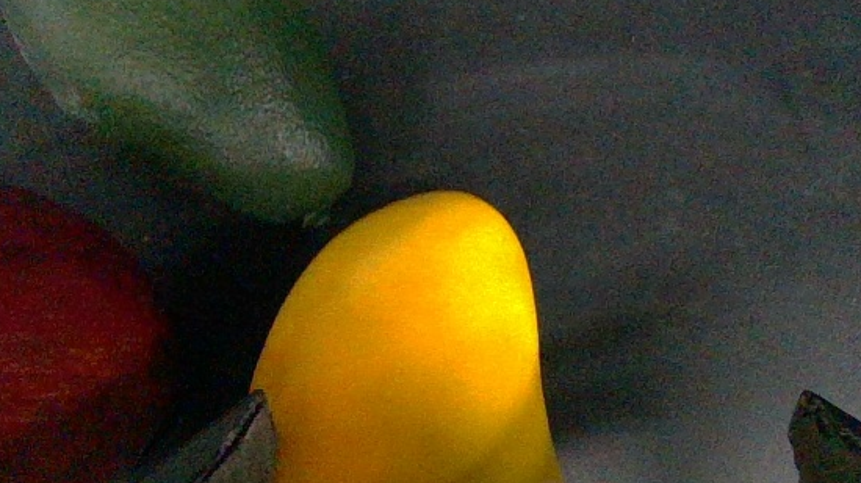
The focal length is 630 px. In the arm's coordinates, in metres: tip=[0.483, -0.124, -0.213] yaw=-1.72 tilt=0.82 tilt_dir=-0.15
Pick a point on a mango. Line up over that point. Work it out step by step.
Mango: pixel (420, 436)
Where the gripper would land: (516, 411)
Offset right in the picture ~ -0.016 m
Offset up in the picture ~ -0.004 m
Picture right, in the arm's axes = (cos(yaw), sin(yaw)) = (cos(-1.72), sin(-1.72)) = (-0.149, -0.989)
Picture up, in the arm's axes = (-sin(yaw), cos(yaw)) = (0.989, -0.149)
Move = offset right * picture right + offset up * picture up = -0.016 * (-0.149, -0.989) + (-0.004) * (0.989, -0.149) = (-0.002, 0.016) m
Goal = tip + move = (0.483, -0.124) + (-0.002, 0.016) = (0.481, -0.108) m
Distance to move = sqrt((-0.002)**2 + 0.016**2) = 0.016 m
Lined up before moving (within 0.02 m)? 0.016 < 0.02, so yes
